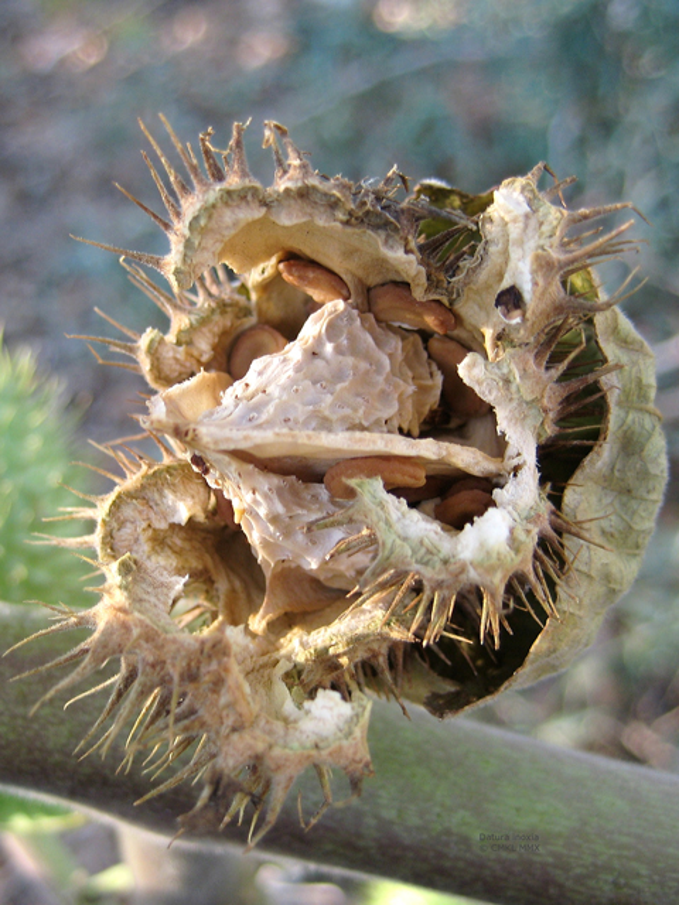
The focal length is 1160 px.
Operator: What is the distance between the camera and the spiny seed pod @ (361,468)?
Robot: about 0.058 metres
Operator: How far back from the lens is the brown seed @ (374,470)?
Robot: about 0.058 metres
Operator: The spot at pixel (601,478) is less than 0.12 metres from camera, true?
Robot: yep
Operator: The spot at pixel (201,719): less than 0.03 metres from camera?
Robot: nope
Operator: What's the z-distance of the spot at pixel (303,547) from the camera?
Robot: about 0.059 metres
